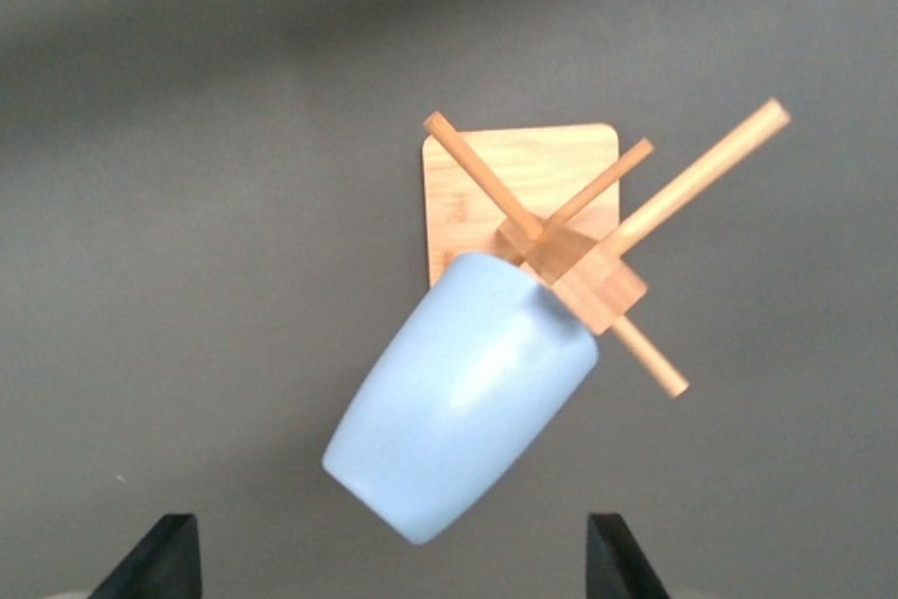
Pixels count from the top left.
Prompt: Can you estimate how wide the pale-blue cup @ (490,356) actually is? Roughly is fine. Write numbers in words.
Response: seven centimetres

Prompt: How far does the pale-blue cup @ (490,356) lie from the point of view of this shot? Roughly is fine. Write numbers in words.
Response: twenty-five centimetres

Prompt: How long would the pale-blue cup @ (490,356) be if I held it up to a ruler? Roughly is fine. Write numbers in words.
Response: eleven centimetres

